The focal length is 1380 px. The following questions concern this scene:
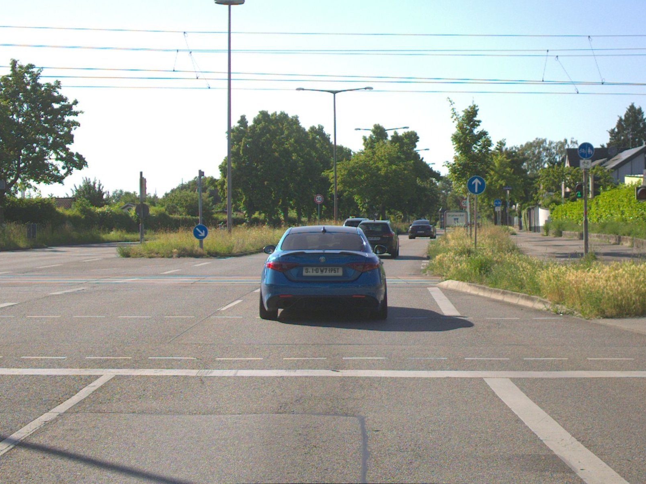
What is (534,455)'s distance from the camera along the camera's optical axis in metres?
8.87

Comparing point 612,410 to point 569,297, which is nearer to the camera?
point 612,410

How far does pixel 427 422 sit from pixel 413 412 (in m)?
0.50

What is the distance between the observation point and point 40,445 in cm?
892

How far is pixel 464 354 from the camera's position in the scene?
1518 cm

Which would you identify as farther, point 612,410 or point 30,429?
point 612,410

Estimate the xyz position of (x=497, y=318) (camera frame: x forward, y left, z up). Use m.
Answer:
(20.55, -2.59, -1.13)

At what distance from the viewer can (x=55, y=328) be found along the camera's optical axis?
18.2 m

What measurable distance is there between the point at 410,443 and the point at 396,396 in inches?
100

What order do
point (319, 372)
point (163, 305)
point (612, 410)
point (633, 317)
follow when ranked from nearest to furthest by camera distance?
1. point (612, 410)
2. point (319, 372)
3. point (633, 317)
4. point (163, 305)

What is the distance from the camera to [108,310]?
2167 centimetres

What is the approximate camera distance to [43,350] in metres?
15.3

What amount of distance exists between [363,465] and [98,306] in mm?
14875

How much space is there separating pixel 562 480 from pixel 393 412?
2.95 meters

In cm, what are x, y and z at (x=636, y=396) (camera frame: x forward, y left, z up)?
(1199, -272, -133)

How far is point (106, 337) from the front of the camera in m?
17.0

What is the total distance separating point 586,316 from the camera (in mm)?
21462

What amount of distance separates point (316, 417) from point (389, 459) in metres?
1.84

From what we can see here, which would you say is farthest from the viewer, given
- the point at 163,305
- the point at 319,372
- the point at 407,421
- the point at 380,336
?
the point at 163,305

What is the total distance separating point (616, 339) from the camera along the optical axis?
17.4 metres

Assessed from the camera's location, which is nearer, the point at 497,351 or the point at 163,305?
the point at 497,351

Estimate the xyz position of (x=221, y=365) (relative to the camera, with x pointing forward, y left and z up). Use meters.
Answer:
(14.15, 1.04, -1.26)

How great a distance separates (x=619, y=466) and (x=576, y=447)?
0.61m
